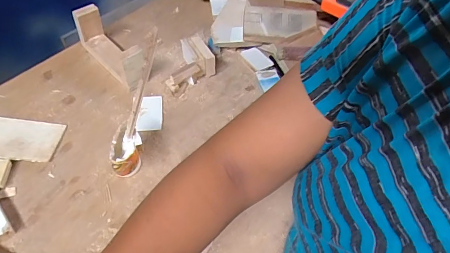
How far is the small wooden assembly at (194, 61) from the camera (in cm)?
63.1
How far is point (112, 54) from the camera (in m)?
0.605
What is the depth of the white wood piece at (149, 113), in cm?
58.4
